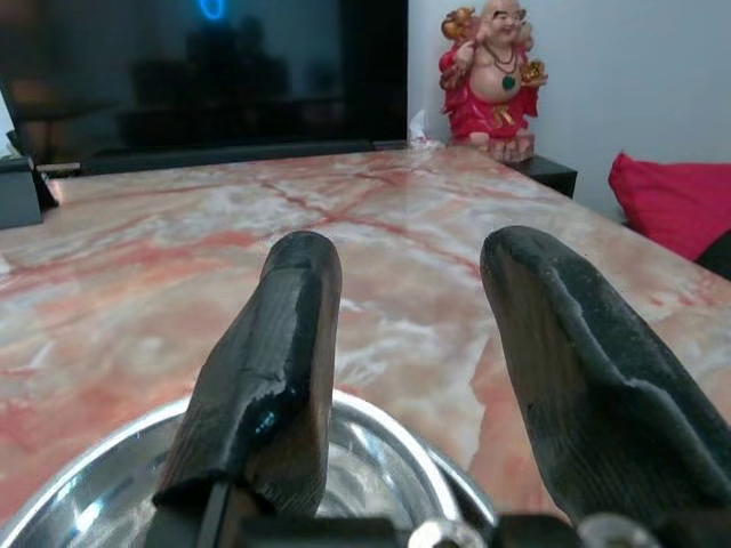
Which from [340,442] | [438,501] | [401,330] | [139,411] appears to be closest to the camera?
[438,501]

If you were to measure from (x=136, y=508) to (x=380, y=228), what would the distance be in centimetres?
36.9

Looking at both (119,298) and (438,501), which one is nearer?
(438,501)

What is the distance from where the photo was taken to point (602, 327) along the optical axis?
0.062m

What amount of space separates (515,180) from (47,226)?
62.3cm

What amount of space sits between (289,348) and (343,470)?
140 mm

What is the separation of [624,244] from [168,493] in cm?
48.0

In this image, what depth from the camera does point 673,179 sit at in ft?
2.888

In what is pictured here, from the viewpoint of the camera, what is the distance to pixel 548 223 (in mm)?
505

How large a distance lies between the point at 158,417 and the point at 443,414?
0.143 meters

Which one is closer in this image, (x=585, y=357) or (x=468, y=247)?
(x=585, y=357)

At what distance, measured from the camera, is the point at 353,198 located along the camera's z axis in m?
0.613

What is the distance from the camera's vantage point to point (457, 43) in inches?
50.40

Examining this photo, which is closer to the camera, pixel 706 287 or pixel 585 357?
pixel 585 357

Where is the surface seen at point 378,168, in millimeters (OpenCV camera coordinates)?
(25, -168, 770)

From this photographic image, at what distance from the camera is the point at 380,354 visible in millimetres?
301

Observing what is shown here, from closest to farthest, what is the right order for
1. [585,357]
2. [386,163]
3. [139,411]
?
[585,357] → [139,411] → [386,163]

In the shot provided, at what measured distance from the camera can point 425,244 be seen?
0.460 meters

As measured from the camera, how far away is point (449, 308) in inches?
13.74

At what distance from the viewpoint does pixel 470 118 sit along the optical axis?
52.87 inches

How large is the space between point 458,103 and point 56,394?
1.291 metres

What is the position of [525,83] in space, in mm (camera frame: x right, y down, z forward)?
(470, -535, 1324)

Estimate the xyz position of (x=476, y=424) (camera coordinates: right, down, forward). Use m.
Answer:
(0.060, 0.082, 0.244)
